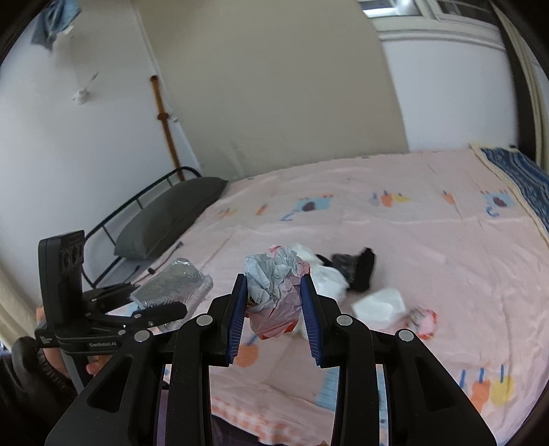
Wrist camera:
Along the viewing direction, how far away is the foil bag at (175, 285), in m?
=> 0.197 meters
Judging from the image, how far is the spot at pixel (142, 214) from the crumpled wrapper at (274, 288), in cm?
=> 82.7 centimeters
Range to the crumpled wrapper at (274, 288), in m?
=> 0.120 meters
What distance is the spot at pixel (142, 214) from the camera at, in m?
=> 0.754 meters
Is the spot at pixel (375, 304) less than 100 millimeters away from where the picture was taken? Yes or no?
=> no
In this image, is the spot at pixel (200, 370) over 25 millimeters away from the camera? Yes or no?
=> yes
